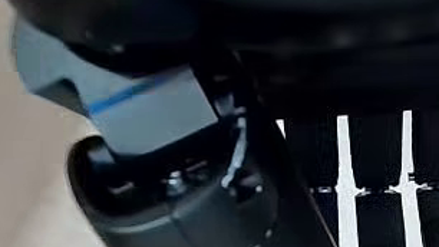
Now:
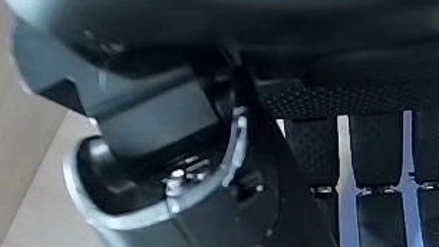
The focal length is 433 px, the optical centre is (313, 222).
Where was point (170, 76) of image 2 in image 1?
on the gripper
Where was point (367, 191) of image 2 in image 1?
moved
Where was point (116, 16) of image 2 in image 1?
on the gripper
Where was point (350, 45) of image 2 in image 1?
on the gripper
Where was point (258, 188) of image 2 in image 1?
on the gripper
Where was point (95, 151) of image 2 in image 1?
on the gripper
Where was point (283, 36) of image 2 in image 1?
on the gripper
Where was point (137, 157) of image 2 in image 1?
on the gripper
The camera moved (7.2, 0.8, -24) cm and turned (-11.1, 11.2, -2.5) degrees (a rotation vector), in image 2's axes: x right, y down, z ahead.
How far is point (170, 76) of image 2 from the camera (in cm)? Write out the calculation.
Match in image 1: it moves with the camera, so can't triangulate
Estimated depth ≈ 5.5 cm
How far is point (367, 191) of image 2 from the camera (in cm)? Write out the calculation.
Match in image 1: it moved, so can't triangulate
Estimated depth ≈ 15.0 cm
